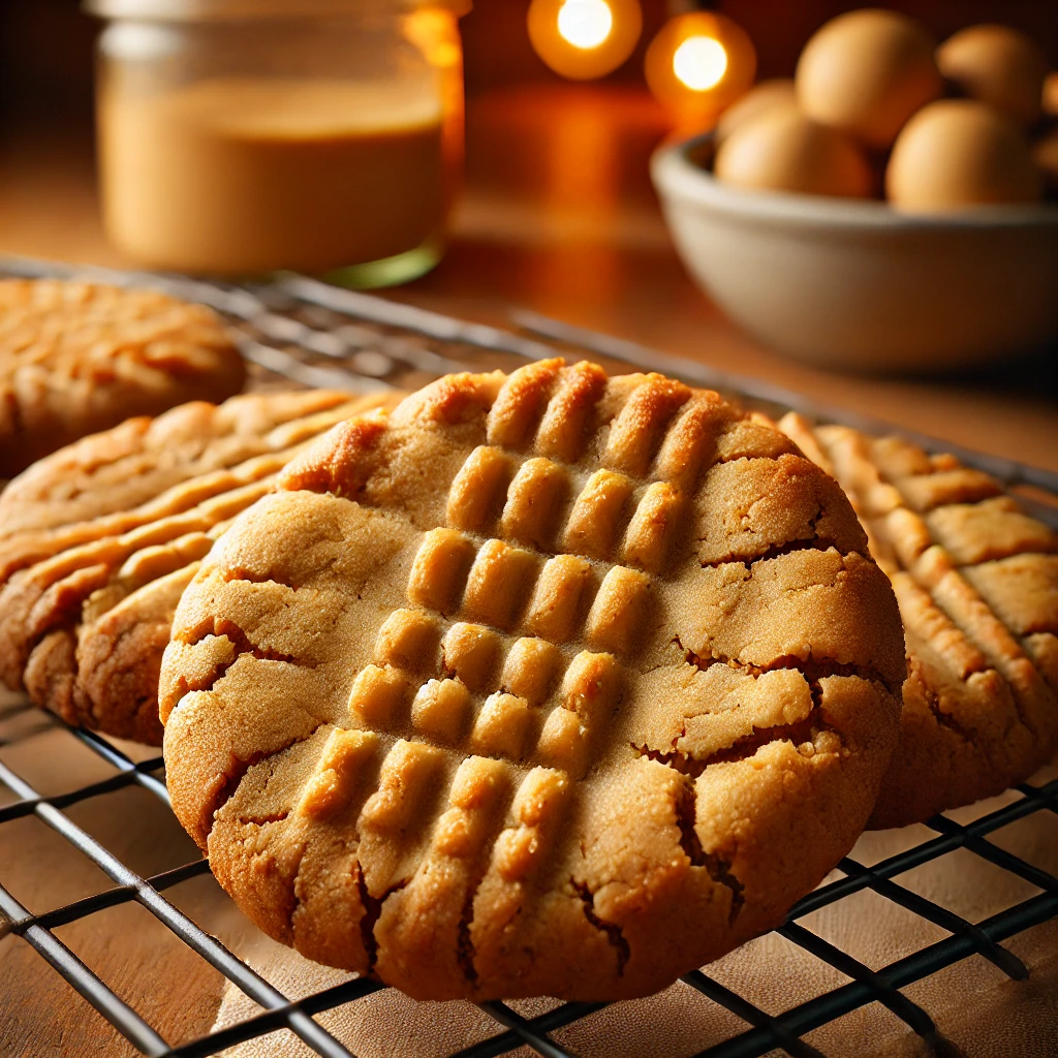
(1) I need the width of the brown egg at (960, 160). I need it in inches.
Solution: Around 1.7 inches.
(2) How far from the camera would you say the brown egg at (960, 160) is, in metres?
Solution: Around 0.652 metres.
